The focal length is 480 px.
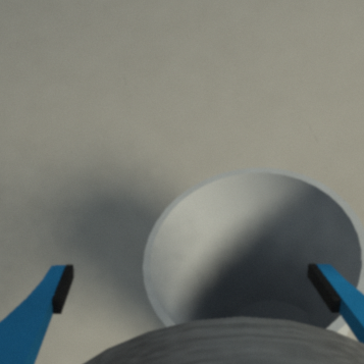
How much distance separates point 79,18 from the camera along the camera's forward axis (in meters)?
0.562

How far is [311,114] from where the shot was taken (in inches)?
14.51

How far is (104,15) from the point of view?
0.552 meters

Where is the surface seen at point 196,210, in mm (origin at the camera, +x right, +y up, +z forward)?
(6, -13, 219)

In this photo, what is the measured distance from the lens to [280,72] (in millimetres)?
410

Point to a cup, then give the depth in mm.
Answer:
[253,250], 247 mm

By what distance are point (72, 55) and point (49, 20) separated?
0.101 m

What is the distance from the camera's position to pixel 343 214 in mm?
191

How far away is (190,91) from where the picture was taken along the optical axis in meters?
0.422

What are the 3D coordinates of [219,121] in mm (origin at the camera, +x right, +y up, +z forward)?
(30, 50, 388)

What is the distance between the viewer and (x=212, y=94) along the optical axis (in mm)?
412

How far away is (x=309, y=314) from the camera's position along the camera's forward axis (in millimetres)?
263
